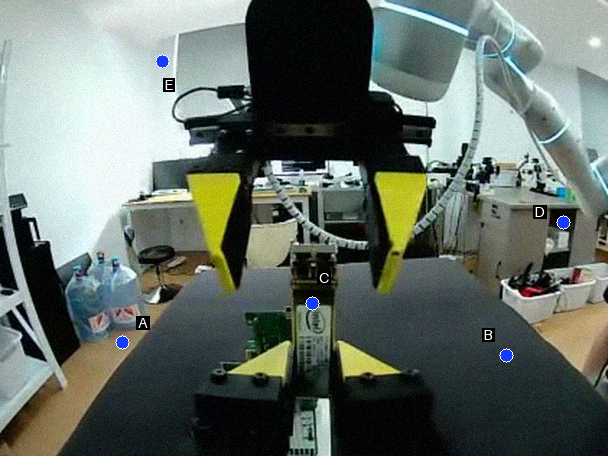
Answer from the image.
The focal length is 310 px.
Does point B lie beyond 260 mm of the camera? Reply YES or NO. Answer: YES
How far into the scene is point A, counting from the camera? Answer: approximately 1572 mm
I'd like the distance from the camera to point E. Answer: approximately 2860 mm
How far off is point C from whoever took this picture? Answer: approximately 117 mm
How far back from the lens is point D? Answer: approximately 1821 mm
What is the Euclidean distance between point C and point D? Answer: approximately 2728 mm
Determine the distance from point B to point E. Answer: approximately 3820 mm
